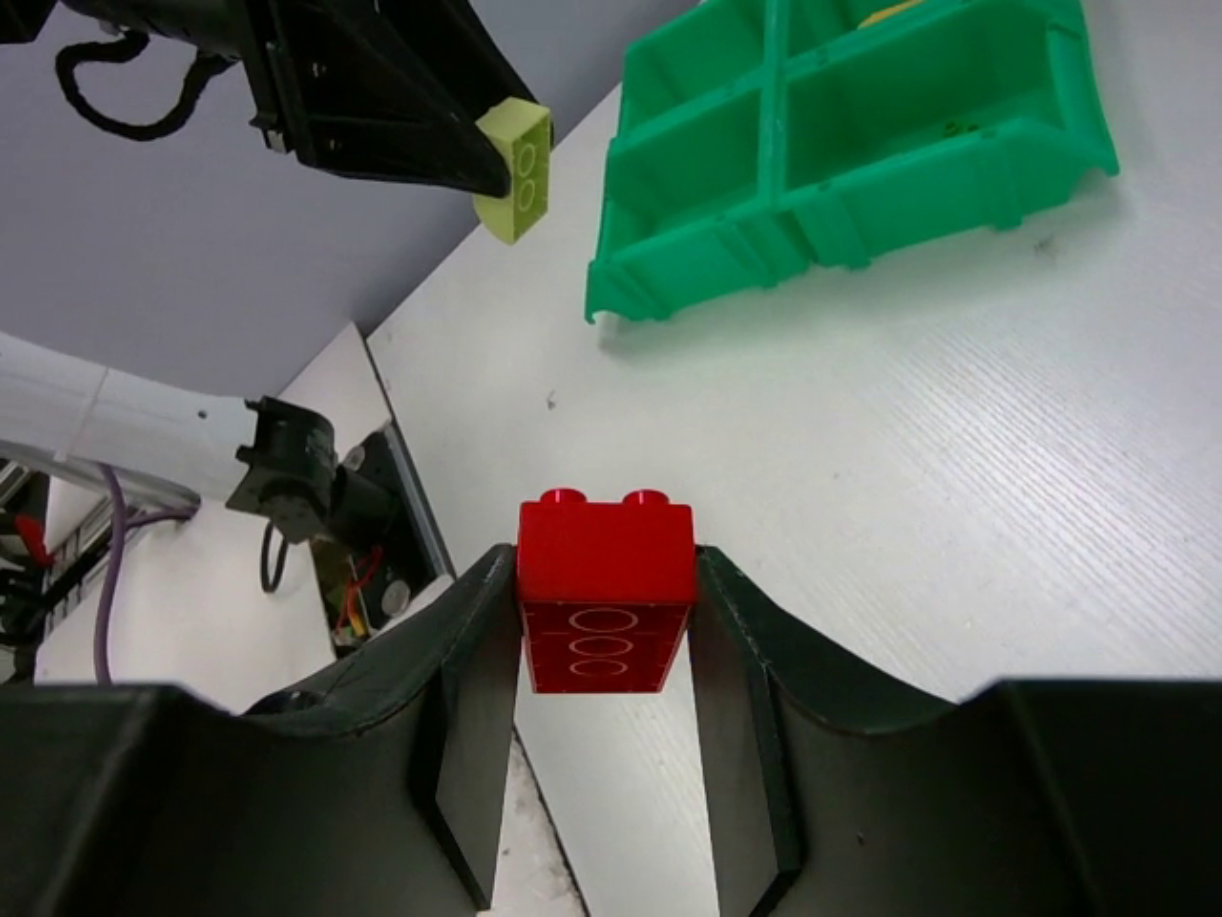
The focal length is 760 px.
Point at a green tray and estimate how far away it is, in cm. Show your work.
Location: (795, 138)
Endpoints: (605, 179), (1088, 56)
Size in pixels = √((1088 − 605)² + (179 − 56)²) = 498 px
True size ≈ 32.2 cm
Depth = focal length × true size / size in pixels = 760 × 32.2 / 498 = 49.1 cm
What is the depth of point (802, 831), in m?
0.057
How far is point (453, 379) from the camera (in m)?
0.702
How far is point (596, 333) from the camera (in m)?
0.618
